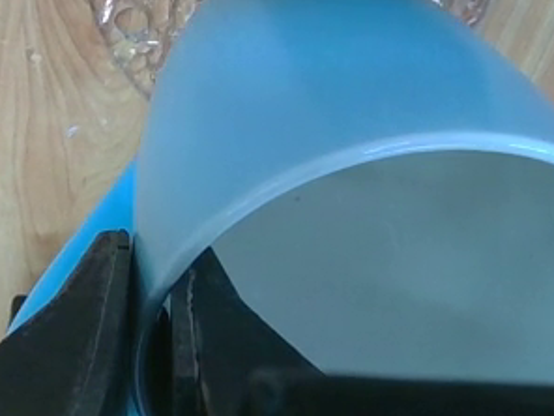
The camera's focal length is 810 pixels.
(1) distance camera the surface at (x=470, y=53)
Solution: Estimated at 13.7 cm.
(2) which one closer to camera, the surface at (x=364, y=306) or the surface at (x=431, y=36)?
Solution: It's the surface at (x=431, y=36).
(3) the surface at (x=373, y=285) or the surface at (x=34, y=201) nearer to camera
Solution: That's the surface at (x=373, y=285).
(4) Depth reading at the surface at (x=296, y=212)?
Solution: I'd say 18.3 cm.
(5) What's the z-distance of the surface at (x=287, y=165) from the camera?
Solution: The surface at (x=287, y=165) sits about 10.7 cm away.
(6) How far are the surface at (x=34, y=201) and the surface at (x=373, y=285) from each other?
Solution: ~12.6 cm
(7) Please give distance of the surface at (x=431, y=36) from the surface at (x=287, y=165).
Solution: Around 4.5 cm.
